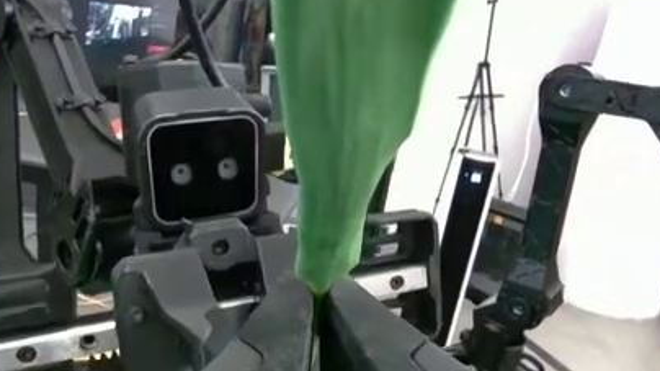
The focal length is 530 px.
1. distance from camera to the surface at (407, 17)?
8.4 cm
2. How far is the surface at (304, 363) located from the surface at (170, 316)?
10.2 cm
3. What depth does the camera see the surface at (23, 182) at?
44.4 cm
